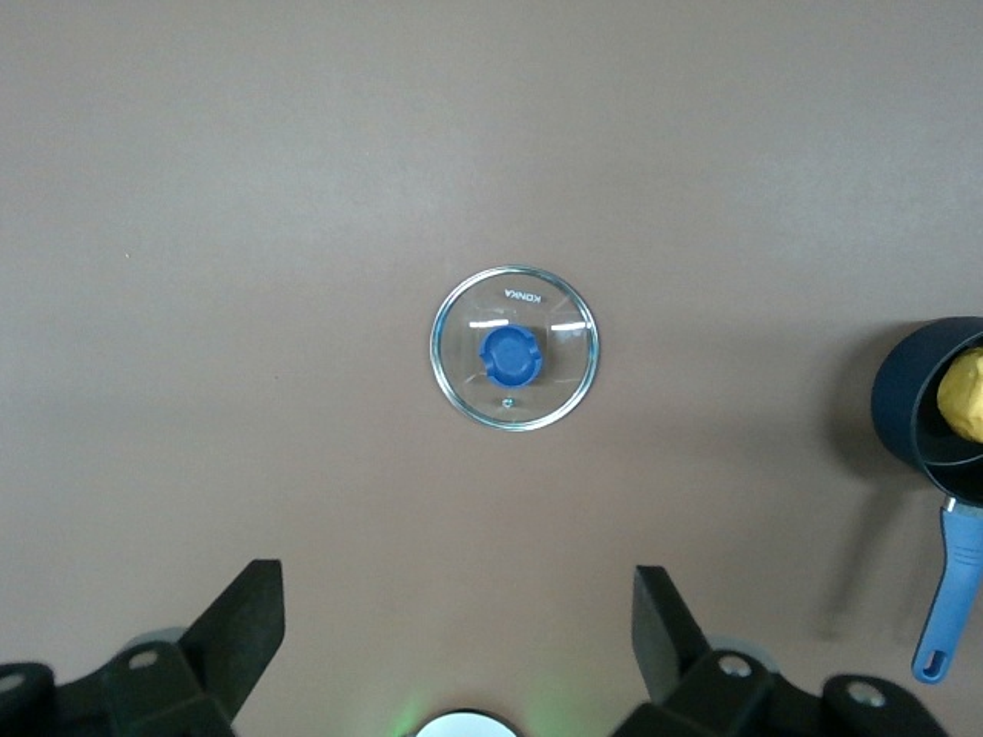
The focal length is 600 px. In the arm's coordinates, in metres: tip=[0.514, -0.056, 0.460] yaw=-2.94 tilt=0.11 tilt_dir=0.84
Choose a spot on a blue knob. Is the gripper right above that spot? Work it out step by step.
Blue knob: at (510, 353)
Where the gripper would land: (524, 374)
Error right in the image ~ -0.013 m
Error up in the image ~ 0.019 m
Image right, in the arm's axes = (cos(yaw), sin(yaw)) = (cos(-2.94), sin(-2.94)) = (-0.980, -0.200)
Image up, in the arm's axes = (-sin(yaw), cos(yaw)) = (0.200, -0.980)
Move = error right * image right + error up * image up = -0.013 * (-0.980, -0.200) + 0.019 * (0.200, -0.980) = (0.017, -0.016) m
Target = tip + move = (0.514, -0.056) + (0.017, -0.016) = (0.531, -0.072) m
Distance to move = sqrt(0.017**2 + (-0.016)**2) = 0.023 m
Lined up (within 0.02 m)? 0.023 >= 0.02, so no
